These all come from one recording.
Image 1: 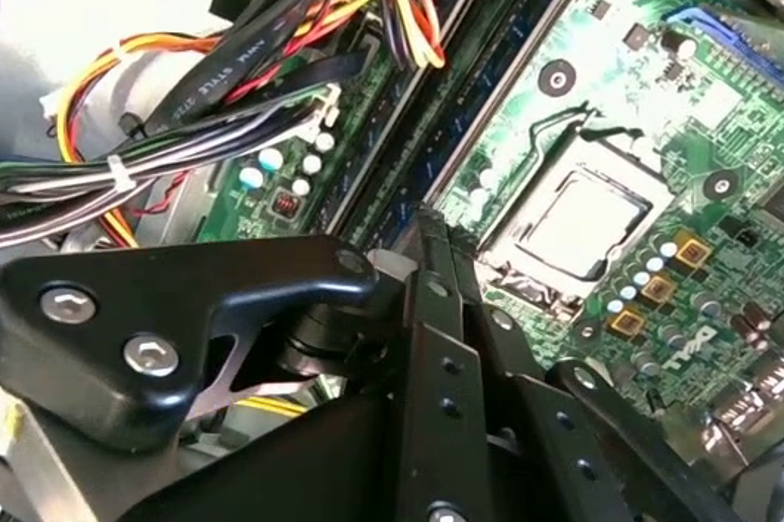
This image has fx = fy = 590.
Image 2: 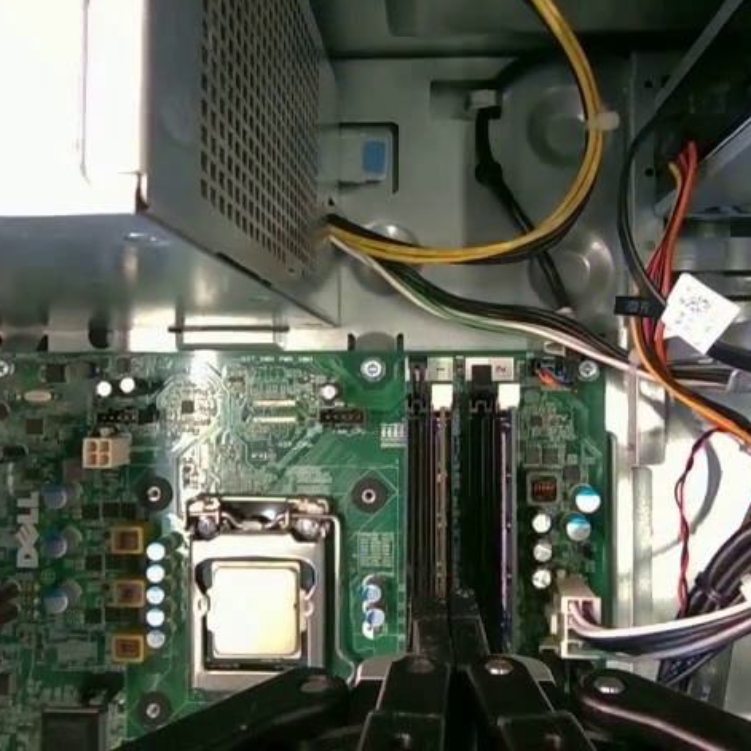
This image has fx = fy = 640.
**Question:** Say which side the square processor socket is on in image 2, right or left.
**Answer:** left

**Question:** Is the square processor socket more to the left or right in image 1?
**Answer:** right

